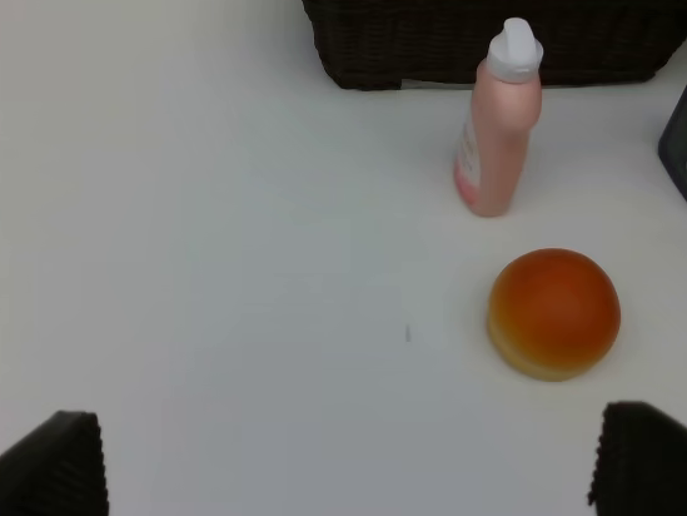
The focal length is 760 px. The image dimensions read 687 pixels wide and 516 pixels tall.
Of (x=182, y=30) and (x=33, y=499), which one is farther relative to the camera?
(x=182, y=30)

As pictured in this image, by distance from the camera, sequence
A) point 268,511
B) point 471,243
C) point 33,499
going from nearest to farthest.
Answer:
1. point 33,499
2. point 268,511
3. point 471,243

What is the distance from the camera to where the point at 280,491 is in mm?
383

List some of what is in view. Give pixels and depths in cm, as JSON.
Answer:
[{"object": "bun", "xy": [553, 314], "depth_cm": 38.9}, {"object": "pink bottle", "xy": [497, 129], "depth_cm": 42.2}]

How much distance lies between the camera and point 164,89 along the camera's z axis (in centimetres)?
53.5

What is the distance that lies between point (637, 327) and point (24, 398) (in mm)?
340

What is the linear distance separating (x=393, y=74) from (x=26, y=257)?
10.47 inches

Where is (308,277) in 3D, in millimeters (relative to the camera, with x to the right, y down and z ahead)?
(-21, 12, 453)

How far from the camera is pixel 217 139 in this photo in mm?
511

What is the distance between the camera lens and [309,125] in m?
0.52

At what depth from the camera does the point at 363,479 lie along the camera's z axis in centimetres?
38.7

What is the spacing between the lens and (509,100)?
409 mm

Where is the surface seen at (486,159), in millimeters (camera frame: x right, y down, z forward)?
(83, -57, 446)

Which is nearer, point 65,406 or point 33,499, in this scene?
point 33,499

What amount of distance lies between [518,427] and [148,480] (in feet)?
0.63

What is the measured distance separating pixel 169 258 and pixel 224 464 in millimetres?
132

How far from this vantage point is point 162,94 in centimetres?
53.1

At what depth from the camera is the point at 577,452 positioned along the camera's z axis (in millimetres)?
400
